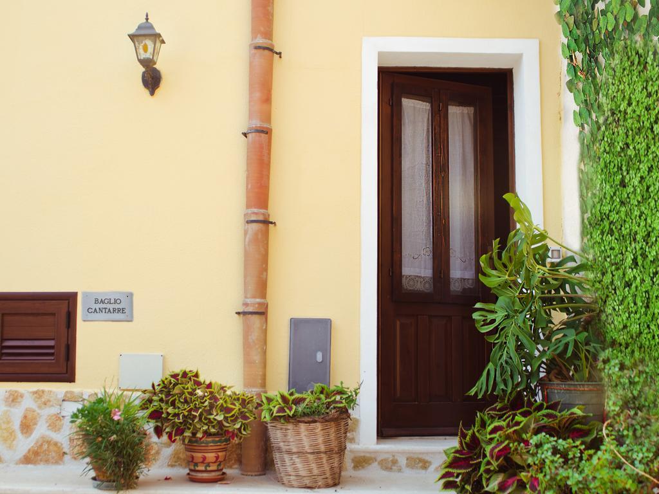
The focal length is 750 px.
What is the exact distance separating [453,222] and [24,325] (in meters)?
2.96

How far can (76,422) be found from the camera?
410cm

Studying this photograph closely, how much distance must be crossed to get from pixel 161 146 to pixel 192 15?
2.91 feet

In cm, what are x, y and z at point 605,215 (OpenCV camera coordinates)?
(144, -16, 391)

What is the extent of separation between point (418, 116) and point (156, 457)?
9.52 ft

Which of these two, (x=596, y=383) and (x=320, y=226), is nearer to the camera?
(x=596, y=383)

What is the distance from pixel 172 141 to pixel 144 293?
39.2 inches

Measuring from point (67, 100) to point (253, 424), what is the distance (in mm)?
2414

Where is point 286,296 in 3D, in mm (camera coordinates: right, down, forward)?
(-274, 315, 4727)

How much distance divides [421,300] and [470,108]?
1.46m

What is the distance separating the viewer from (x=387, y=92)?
5.25 m

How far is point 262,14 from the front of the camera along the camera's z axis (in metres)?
4.76

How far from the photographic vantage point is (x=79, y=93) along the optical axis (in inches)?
192

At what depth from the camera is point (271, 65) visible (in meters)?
4.78

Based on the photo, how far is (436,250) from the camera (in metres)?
5.23

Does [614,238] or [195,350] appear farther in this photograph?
[195,350]

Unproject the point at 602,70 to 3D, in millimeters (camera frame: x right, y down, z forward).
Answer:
(1547, -1003, 4246)

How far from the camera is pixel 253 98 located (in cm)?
473

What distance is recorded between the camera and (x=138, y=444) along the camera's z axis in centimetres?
398

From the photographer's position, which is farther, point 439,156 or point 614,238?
point 439,156

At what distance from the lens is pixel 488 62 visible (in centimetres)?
500
